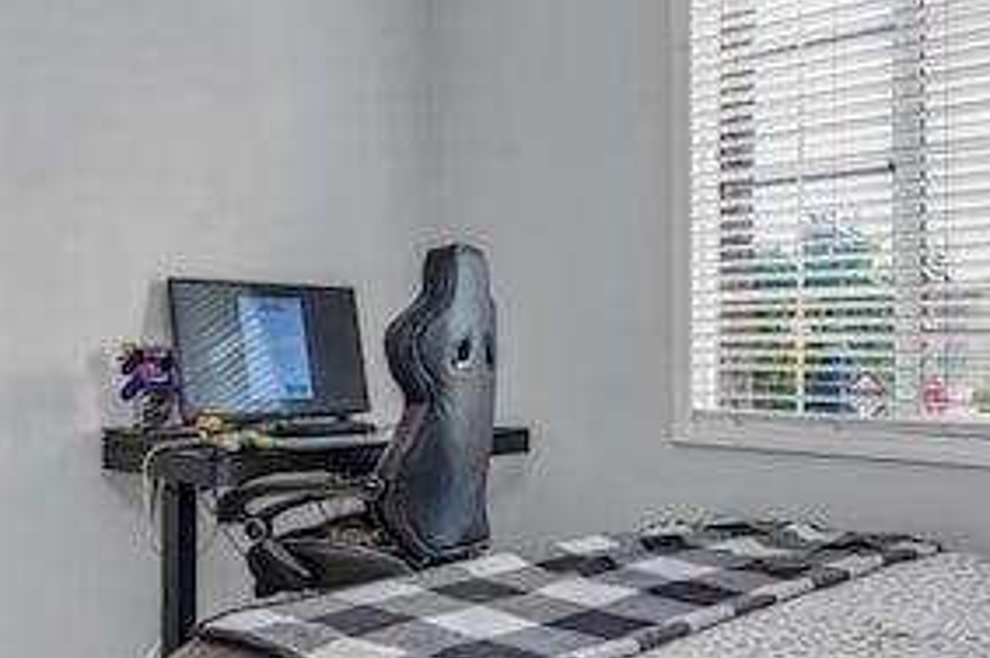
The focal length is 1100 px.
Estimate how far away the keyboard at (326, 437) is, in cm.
280.0
